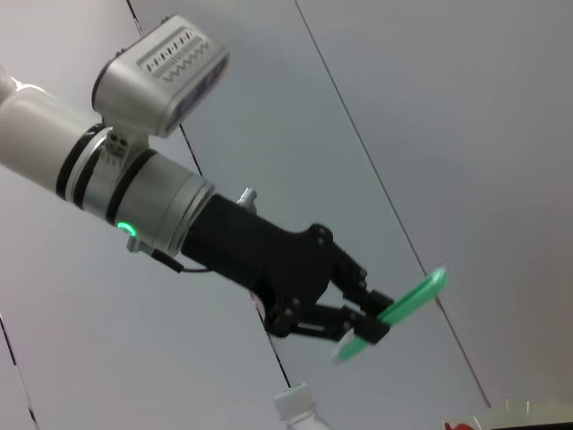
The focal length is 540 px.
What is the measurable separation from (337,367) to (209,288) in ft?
0.92

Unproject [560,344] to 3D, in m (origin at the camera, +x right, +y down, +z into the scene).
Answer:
(0.294, 0.141, 0.601)

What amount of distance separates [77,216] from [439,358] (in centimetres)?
64.0

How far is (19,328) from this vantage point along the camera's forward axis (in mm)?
848

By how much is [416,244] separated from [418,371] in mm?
188

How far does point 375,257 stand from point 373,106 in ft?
0.70

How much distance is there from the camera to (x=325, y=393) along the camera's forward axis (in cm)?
94.1

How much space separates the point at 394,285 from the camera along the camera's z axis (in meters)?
0.77

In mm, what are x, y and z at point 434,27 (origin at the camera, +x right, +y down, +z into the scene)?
(165, -219, 634)

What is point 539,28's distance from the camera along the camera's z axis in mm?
548

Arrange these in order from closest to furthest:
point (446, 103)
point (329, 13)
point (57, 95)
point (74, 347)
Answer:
point (446, 103)
point (329, 13)
point (74, 347)
point (57, 95)

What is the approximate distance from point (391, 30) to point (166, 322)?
608mm

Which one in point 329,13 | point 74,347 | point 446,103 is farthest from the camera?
point 74,347

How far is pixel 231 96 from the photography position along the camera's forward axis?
0.96m

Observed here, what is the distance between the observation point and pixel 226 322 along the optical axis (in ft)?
3.30

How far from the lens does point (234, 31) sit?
3.002 ft

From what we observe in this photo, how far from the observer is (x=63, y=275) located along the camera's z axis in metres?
0.91

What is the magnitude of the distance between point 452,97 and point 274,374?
0.62 metres

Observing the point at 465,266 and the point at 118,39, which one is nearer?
the point at 465,266

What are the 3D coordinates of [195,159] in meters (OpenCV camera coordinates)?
(-0.196, -0.114, 1.094)

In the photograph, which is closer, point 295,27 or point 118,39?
point 295,27

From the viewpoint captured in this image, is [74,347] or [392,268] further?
[74,347]

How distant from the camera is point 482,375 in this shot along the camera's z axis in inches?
27.11
